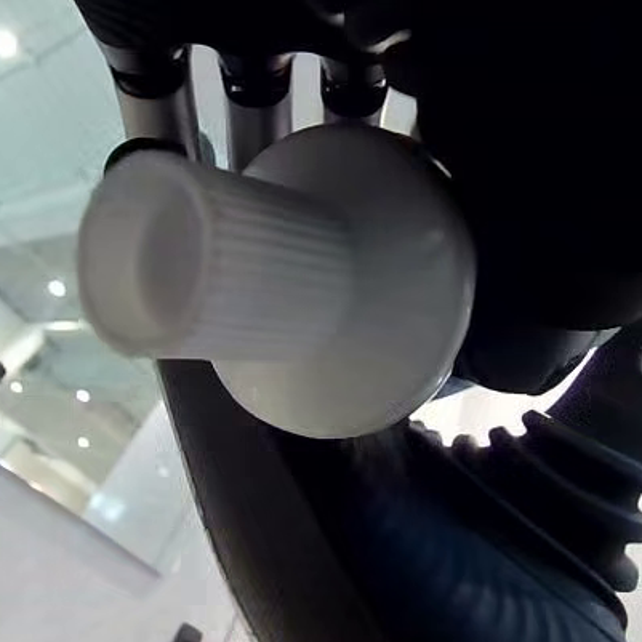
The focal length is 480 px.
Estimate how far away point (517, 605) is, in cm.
6.5
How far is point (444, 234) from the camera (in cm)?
6.6
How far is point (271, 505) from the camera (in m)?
0.092
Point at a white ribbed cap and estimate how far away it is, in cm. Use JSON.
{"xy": [207, 264], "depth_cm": 5.2}
